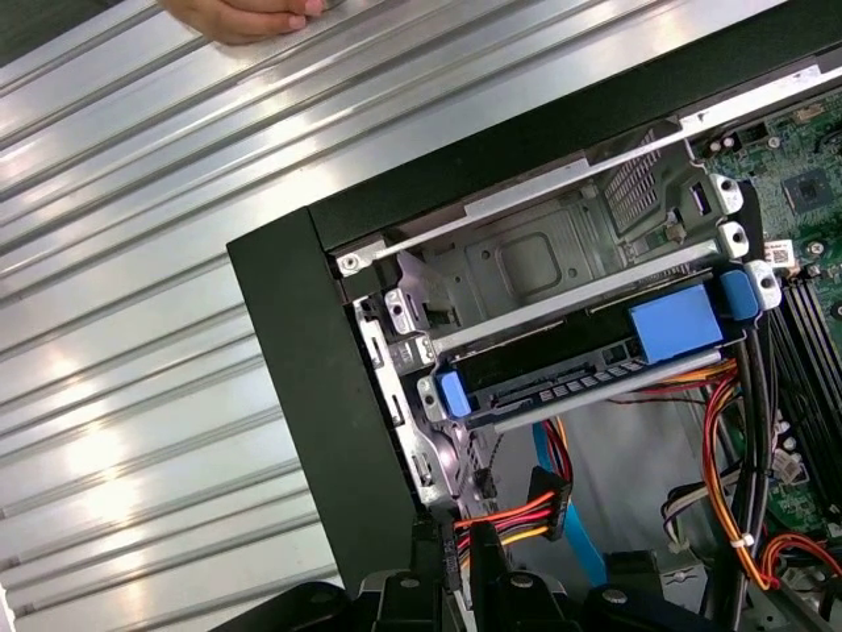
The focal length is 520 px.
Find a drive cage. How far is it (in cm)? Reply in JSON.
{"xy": [526, 257], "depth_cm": 34.3}
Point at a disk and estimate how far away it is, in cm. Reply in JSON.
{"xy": [592, 357], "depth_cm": 19.1}
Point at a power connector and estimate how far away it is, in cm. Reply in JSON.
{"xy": [546, 498], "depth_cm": 18.9}
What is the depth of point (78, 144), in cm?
39.8
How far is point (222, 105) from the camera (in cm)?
37.8
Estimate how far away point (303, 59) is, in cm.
36.8
